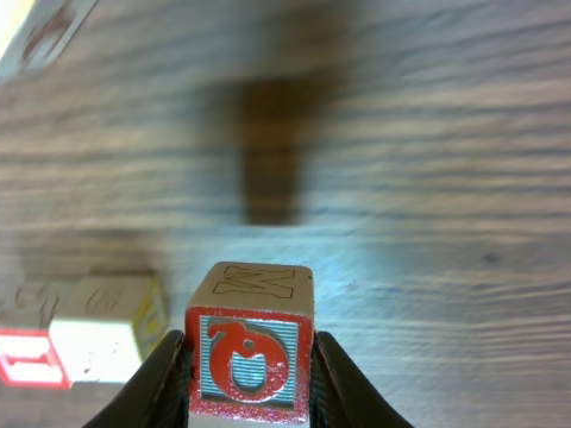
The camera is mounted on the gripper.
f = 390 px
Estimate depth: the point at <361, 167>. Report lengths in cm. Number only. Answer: 12.9
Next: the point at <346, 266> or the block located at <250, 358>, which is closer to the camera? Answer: block located at <250, 358>
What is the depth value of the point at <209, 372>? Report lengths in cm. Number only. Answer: 8.7
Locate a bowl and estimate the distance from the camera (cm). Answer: Not in this picture.
